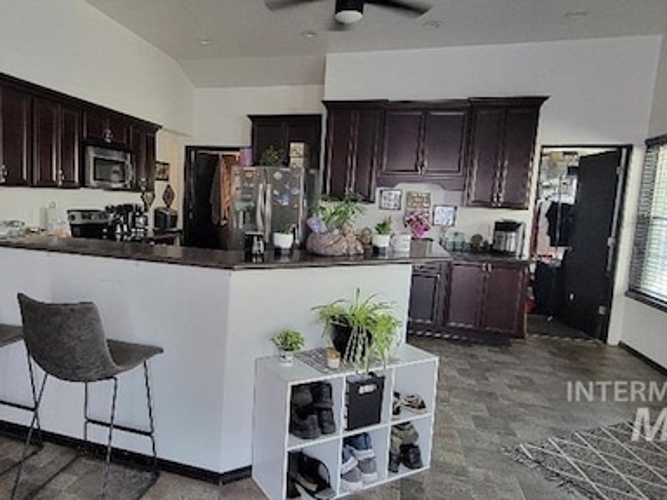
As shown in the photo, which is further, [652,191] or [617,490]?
[652,191]

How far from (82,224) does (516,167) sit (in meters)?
4.39

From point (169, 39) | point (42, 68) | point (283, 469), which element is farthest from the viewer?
point (169, 39)

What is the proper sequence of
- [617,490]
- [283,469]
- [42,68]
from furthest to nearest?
[42,68] → [617,490] → [283,469]

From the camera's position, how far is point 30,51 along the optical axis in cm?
357

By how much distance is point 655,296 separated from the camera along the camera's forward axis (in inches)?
199

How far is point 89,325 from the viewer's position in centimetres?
185

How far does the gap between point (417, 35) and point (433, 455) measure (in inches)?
155

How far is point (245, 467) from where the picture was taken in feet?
7.93

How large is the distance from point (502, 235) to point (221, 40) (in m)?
3.61

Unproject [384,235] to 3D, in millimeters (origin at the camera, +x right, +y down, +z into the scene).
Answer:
(277, -86, 2922)

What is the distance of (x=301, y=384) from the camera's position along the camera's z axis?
2277 mm

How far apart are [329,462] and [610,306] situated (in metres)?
4.30

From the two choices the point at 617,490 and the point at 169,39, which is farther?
the point at 169,39

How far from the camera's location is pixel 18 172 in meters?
3.48

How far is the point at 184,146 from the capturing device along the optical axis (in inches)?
262

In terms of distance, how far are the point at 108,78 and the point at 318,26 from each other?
2.15m

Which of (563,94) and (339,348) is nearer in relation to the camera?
(339,348)

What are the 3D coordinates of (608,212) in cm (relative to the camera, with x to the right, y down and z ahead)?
(279, -39, 562)

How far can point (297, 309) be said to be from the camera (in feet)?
8.12

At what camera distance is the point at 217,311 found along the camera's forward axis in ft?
7.33

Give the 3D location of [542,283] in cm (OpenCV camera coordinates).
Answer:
(254, 42, 663)

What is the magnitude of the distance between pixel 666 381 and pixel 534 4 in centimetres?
332
